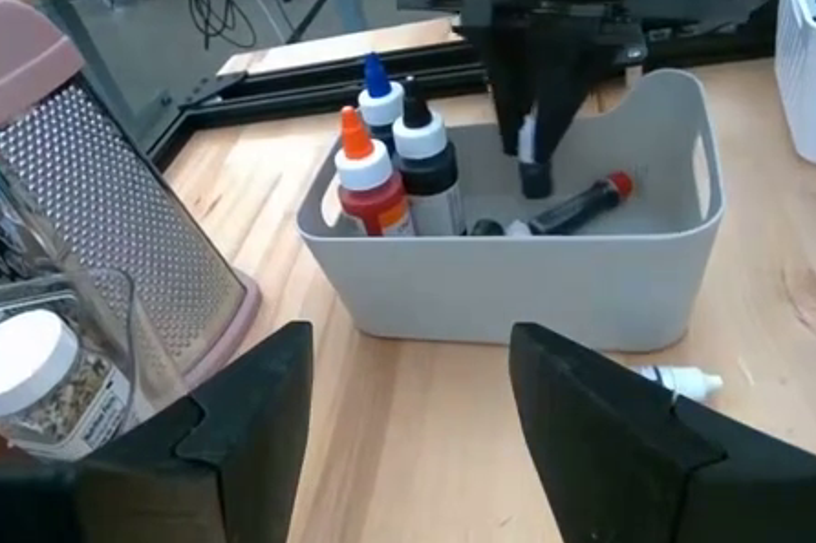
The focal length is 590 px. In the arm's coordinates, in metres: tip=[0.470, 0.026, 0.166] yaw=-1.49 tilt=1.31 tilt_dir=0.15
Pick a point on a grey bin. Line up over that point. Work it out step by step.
Grey bin: at (668, 245)
Going straight down, the gripper lands: below the picture
Offset right in the picture ≈ 0.093 m
Offset up in the picture ≈ 0.109 m
Picture right, in the arm's axes = (cos(yaw), sin(yaw)) = (cos(-1.49), sin(-1.49)) = (0.081, -0.997)
Picture up, in the arm's axes = (-sin(yaw), cos(yaw)) = (0.997, 0.081)
Move = offset right × picture right + offset up × picture up = 0.093 × (0.081, -0.997) + 0.109 × (0.997, 0.081) = (0.116, -0.084) m
Goal = tip + move = (0.470, 0.026) + (0.116, -0.084) = (0.586, -0.058) m
Length of the move = √(0.116² + (-0.084)²) = 0.143 m
Lined up to begin with (within 0.02 m)? 0.143 ≥ 0.02, so no
